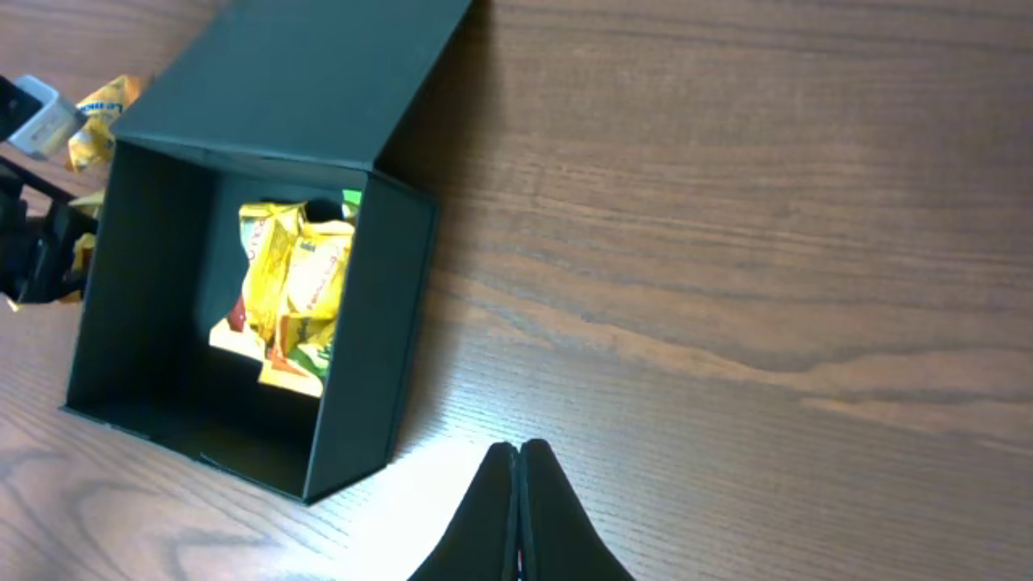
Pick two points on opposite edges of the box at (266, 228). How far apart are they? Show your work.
Real size ≈ 21.2 cm
Endpoints: (106, 200), (427, 258)
Size in pixels = √((427 − 106)² + (258 − 200)²) = 326 px
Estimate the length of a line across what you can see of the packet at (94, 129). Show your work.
Real size ≈ 8.5 cm
Endpoints: (76, 171), (118, 77)
Size in pixels = √((118 − 76)² + (171 − 77)²) = 103 px
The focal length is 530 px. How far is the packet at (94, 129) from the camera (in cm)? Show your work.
Depth = focal length × real size / size in pixels = 530 × 8.5 / 103 = 43.7 cm
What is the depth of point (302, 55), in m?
0.336
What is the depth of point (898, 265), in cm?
27.0
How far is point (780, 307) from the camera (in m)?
0.285
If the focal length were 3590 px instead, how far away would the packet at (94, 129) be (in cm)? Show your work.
Depth = focal length × real size / size in pixels = 3590 × 8.5 / 103 = 296.3 cm
